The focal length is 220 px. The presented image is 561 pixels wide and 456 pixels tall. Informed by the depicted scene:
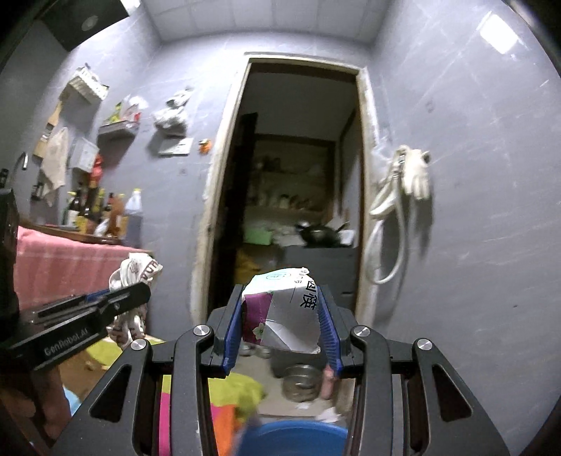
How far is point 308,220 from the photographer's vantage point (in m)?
2.141

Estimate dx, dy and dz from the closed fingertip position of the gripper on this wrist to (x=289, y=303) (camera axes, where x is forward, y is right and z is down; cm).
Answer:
(-2.9, 0.4, -0.3)

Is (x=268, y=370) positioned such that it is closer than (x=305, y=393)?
No

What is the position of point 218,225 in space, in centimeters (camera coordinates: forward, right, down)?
(97.3, -27.7, -3.9)

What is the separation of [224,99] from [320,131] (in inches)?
54.55

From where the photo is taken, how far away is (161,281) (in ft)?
2.676

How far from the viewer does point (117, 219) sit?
0.709 meters

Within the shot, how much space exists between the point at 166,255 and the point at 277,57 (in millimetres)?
1244

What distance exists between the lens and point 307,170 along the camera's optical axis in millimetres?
2200

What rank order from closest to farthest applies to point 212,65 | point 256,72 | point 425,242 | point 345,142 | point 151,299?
point 425,242, point 151,299, point 212,65, point 256,72, point 345,142

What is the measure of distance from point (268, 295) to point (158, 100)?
1325mm

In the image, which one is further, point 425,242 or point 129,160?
point 129,160

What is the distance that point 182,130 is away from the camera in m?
0.862

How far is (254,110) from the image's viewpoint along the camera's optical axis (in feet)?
5.751

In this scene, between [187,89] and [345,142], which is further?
[345,142]

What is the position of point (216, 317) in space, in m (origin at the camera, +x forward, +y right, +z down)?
(0.086, -0.027, 0.037)

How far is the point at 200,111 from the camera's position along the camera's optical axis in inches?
35.65

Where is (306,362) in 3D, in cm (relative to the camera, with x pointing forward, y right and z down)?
(111.3, 16.5, 76.2)

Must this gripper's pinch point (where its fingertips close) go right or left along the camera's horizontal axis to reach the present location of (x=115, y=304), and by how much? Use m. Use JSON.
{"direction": "left", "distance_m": 0.111}

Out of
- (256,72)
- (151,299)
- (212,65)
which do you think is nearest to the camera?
(151,299)

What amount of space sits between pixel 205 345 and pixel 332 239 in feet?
4.616

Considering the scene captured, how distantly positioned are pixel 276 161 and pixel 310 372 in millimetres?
1968

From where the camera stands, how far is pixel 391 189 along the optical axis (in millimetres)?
731

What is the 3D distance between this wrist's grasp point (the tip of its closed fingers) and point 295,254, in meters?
1.071

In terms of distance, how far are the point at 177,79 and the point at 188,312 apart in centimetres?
127.6

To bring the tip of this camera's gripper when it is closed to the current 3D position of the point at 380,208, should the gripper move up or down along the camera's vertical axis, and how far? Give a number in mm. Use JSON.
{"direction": "up", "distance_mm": 131}

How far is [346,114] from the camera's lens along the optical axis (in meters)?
1.679
